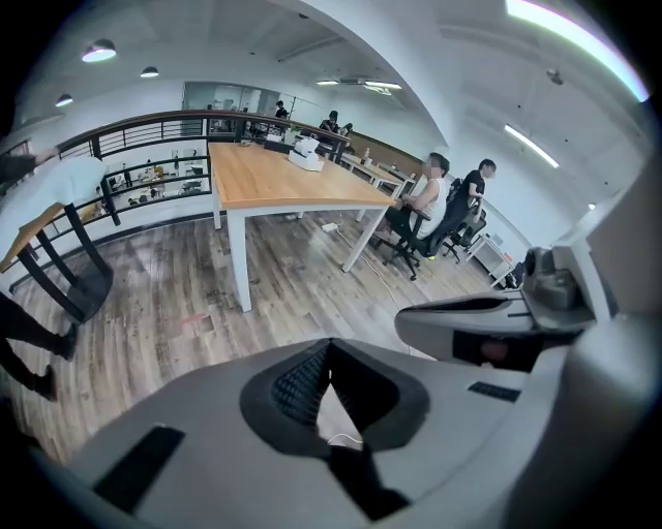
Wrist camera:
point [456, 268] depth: 2.6 metres
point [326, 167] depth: 1.0 metres
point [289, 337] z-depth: 0.9 metres
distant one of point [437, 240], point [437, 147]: point [437, 147]
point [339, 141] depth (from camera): 1.7 metres
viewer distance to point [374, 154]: 4.6 metres
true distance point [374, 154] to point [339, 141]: 3.9 metres
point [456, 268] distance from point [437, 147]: 3.6 metres
